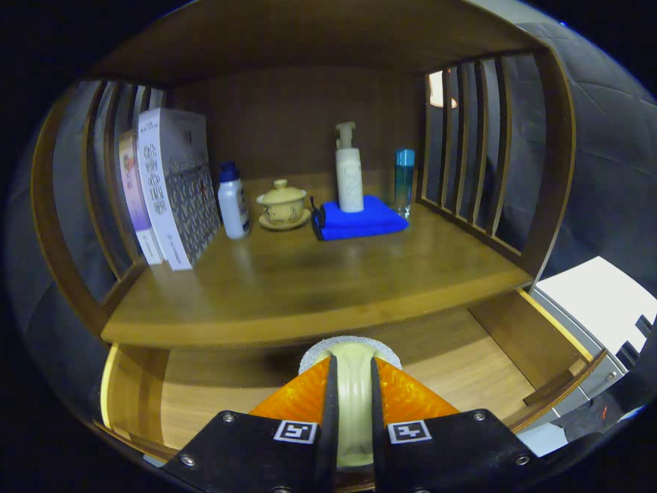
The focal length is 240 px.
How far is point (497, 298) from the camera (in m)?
0.28
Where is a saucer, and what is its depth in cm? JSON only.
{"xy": [269, 225], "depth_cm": 36.6}
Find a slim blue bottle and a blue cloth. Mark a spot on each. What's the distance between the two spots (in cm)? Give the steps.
Slim blue bottle: at (403, 154), depth ≈ 36.6 cm
Blue cloth: at (338, 224), depth ≈ 34.9 cm
Gap across the image ≈ 17.9 cm
Depth gap = 36.6 − 34.9 = 1.7 cm
Distance = √(gap across the image² + depth gap²) = √(17.9² + 1.7²) = 18.0 cm
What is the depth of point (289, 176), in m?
0.43
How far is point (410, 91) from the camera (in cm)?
37.9
